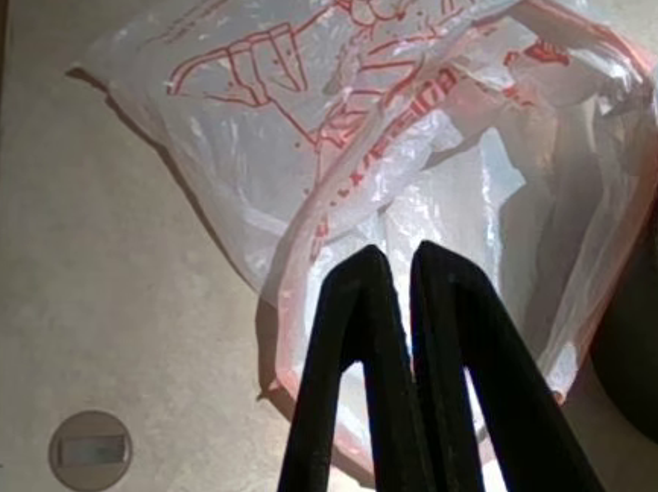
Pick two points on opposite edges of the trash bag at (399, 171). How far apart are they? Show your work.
True span ≈ 32.7 cm
Endpoints: (237, 267), (622, 41)
Apparent span = √((622 − 237)² + (267 − 41)²) = 446 px
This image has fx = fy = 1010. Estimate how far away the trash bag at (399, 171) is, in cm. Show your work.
Depth = focal length × true span / apparent span = 1010 × 32.7 / 446 = 74.1 cm
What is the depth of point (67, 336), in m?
0.782
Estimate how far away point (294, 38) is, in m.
0.827
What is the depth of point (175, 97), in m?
0.790
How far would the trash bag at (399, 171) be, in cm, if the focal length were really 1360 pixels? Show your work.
Depth = focal length × true span / apparent span = 1360 × 32.7 / 446 = 99.7 cm
